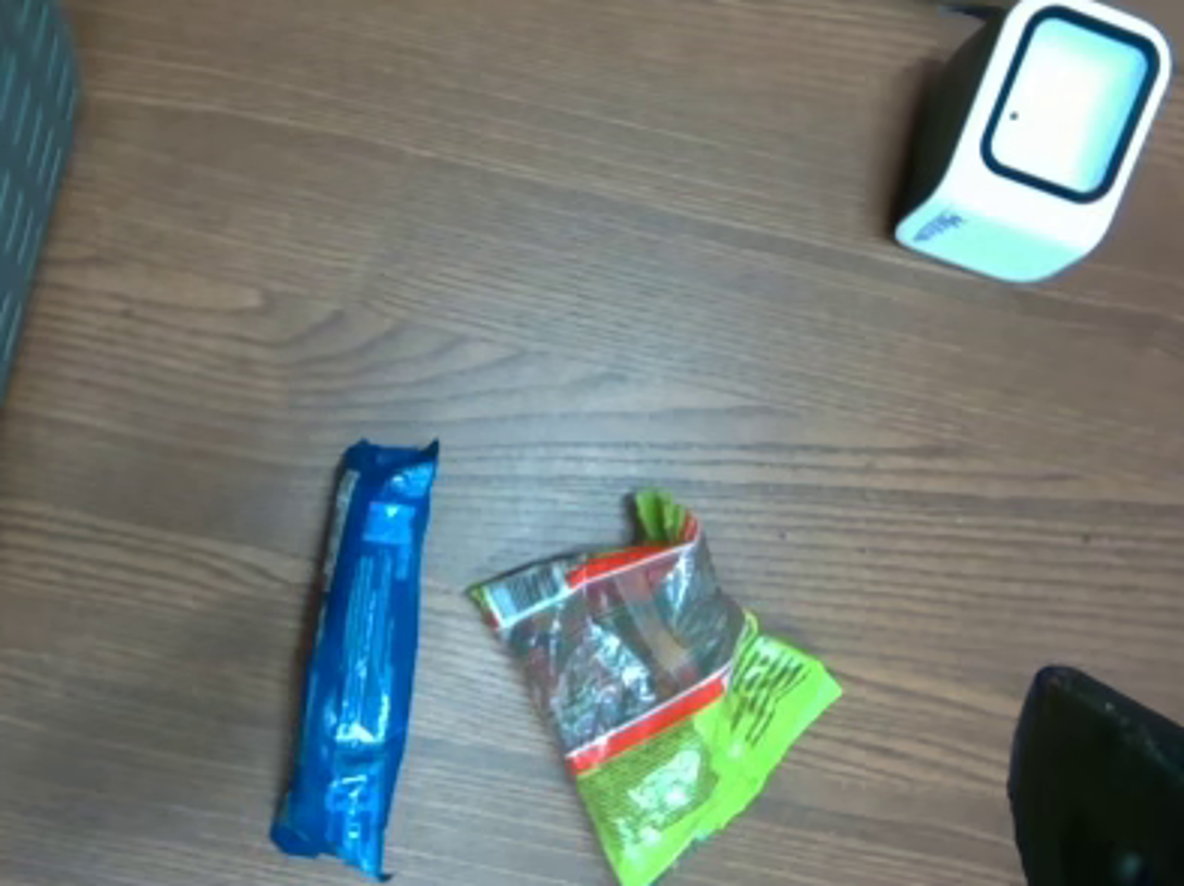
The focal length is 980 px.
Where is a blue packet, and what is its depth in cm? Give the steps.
Position in the image: (332, 821)
Endpoints: (329, 850), (385, 449)
Size in the image = sqrt((385 - 329)^2 + (850 - 449)^2) = 405 px
True size: about 17.3 cm
Distance from the camera = focal length * true size / size in the image = 980 * 17.3 / 405 = 41.9 cm
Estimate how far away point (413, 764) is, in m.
0.458
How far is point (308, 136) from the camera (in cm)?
50.3
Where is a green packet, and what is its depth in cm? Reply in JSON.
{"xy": [677, 698], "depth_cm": 43.7}
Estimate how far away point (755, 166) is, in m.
0.534
